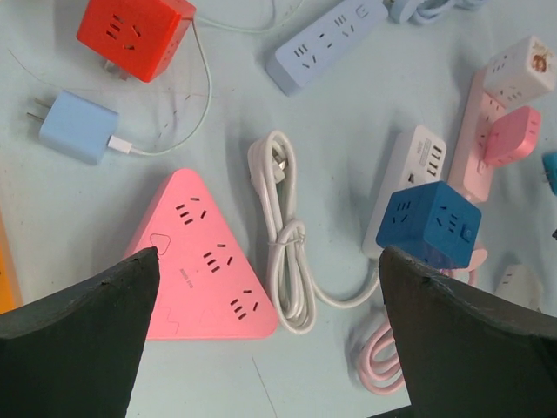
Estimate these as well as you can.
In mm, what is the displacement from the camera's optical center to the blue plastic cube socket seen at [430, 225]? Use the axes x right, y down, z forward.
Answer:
(131, 14, 309)
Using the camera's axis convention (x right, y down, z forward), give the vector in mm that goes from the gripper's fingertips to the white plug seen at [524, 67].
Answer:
(294, -184, 281)
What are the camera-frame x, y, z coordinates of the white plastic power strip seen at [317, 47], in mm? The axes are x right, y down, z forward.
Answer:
(45, -164, 379)
